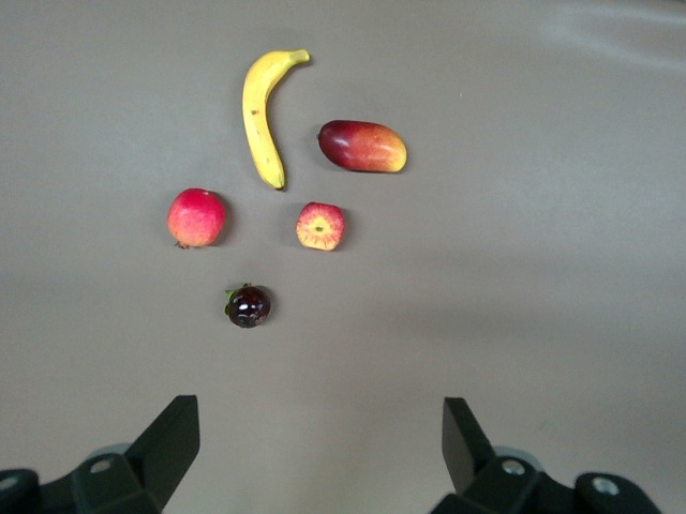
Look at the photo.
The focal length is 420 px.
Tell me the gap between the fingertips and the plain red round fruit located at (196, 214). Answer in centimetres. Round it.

44

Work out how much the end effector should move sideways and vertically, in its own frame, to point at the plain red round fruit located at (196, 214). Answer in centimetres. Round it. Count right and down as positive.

-19, -9

